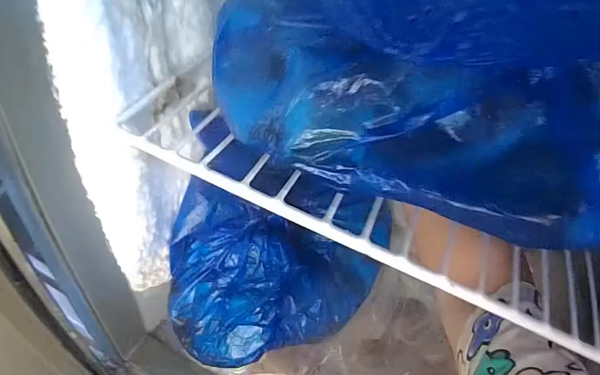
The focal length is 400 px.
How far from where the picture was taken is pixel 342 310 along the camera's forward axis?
0.403 m

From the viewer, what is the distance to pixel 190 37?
0.995ft

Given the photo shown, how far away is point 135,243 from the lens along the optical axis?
32.8 cm

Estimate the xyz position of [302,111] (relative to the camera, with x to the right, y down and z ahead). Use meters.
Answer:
(0.002, -0.036, 0.189)

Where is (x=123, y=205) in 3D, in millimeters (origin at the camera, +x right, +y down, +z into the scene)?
(-141, 14, 295)

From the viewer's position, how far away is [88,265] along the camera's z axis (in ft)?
0.961

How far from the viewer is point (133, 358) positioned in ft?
1.388

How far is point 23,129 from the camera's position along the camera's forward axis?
196 mm

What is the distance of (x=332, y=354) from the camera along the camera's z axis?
1.274 ft

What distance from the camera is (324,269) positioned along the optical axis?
39.0 centimetres

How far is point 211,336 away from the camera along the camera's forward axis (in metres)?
0.358

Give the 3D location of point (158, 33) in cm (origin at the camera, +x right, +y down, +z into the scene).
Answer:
(-10.1, -11.8, 26.6)
